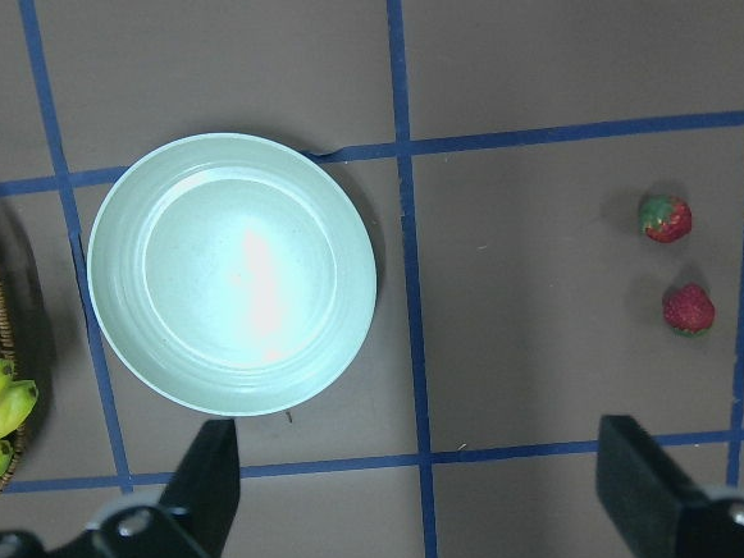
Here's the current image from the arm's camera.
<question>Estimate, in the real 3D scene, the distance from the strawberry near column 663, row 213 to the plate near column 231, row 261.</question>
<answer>29.7 centimetres.</answer>
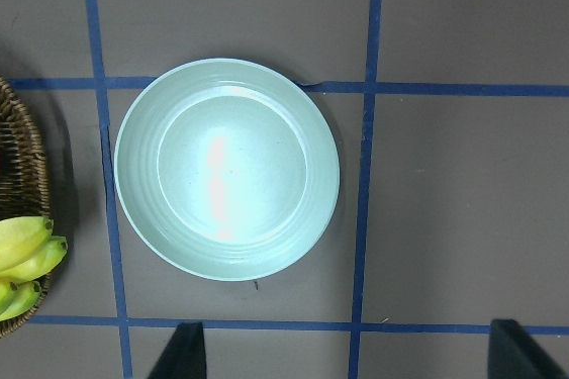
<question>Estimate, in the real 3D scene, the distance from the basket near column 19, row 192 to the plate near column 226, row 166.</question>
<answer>19.3 centimetres.</answer>
